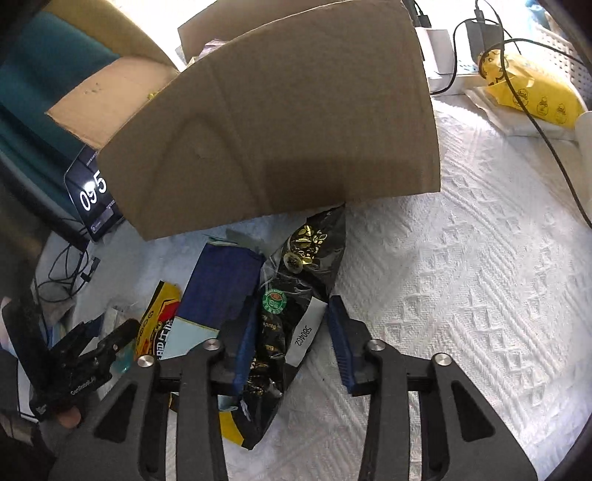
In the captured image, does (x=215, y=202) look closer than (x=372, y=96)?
No

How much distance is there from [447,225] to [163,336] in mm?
213

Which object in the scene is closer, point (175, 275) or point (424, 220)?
point (424, 220)

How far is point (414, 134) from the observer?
0.096 metres

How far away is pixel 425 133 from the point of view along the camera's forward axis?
0.307 ft

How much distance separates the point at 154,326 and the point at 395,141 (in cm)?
21.3

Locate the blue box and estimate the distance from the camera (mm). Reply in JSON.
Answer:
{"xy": [218, 292], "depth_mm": 138}

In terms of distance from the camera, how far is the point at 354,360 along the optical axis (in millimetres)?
74

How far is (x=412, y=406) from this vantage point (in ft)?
0.265

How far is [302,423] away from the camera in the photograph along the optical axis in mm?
98

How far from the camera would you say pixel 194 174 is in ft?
0.458

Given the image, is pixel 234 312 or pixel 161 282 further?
pixel 161 282

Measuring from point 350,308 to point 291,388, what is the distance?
5.9 cm

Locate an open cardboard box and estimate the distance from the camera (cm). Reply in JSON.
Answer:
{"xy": [278, 130], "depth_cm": 11.1}

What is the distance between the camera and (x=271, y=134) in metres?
0.113

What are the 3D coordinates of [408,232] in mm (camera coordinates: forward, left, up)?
(132, -73, 6)

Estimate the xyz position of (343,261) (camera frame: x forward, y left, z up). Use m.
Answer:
(0.142, -0.032, -0.012)

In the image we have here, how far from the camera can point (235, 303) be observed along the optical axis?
0.132 meters

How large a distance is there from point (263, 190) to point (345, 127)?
63 millimetres

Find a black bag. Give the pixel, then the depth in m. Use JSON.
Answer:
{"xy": [296, 296], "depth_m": 0.112}
